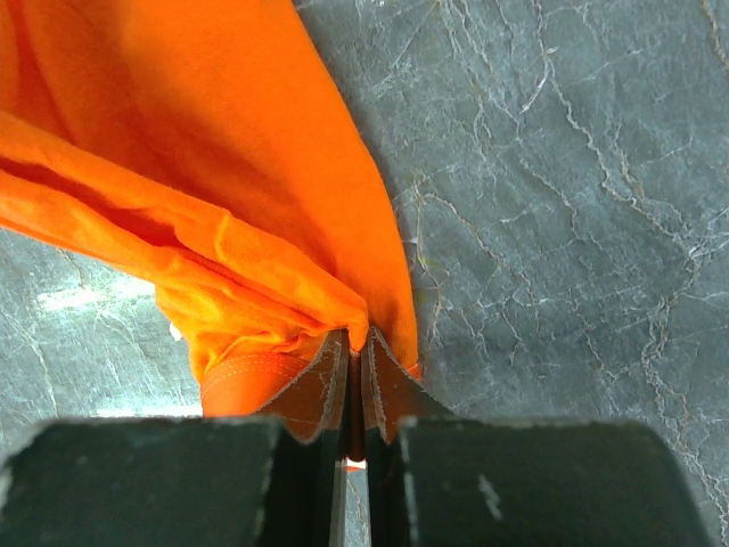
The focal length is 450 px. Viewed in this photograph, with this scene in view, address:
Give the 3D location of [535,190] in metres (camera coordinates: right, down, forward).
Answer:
(0.050, -0.024, 0.129)

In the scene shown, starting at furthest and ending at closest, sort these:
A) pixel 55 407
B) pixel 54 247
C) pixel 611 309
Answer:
pixel 55 407 > pixel 54 247 > pixel 611 309

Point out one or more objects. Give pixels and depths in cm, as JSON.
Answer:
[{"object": "underwear", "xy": [229, 171], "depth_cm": 12.9}]

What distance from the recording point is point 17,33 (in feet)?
0.414

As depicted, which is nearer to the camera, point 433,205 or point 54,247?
point 433,205

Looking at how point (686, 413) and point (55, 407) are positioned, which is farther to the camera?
point (55, 407)

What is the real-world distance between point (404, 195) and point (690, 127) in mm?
77

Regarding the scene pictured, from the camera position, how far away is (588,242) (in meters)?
0.129

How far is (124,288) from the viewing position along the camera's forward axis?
6.90 inches

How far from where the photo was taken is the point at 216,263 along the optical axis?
0.117 metres

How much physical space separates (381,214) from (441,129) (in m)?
0.030

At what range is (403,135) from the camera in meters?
0.133

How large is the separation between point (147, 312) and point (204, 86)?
9.6 centimetres

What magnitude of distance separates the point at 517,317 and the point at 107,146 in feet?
0.443

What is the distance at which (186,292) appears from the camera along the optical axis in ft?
0.415

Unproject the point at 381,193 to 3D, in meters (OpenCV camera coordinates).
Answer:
(0.006, -0.024, 0.132)

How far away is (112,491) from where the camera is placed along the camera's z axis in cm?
3.1

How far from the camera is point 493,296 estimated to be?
0.460ft
